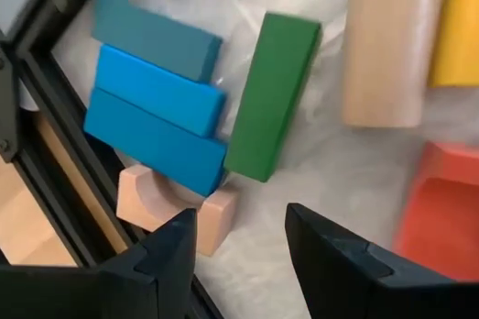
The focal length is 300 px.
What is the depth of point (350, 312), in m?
0.064
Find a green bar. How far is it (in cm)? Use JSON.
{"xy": [273, 96], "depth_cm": 13.0}
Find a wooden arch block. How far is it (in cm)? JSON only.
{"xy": [152, 198], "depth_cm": 16.5}
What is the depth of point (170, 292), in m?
0.066
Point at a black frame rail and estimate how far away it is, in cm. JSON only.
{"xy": [46, 119], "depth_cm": 19.2}
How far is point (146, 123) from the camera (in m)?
0.158
